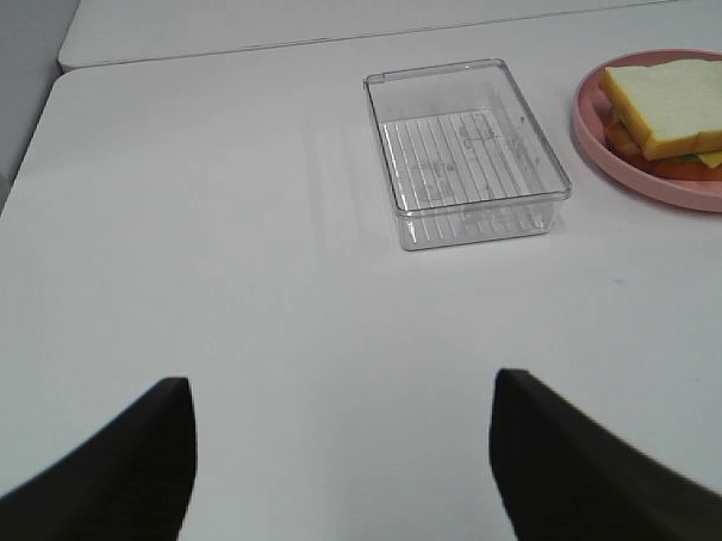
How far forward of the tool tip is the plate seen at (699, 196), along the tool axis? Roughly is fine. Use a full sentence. Along where the gripper points, the separation between its tips and the plate seen at (699, 196) is 34 cm.
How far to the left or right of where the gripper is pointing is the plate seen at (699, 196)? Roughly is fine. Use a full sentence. Measured left/right from the fingertips, the plate seen at (699, 196) sits 29 cm right.
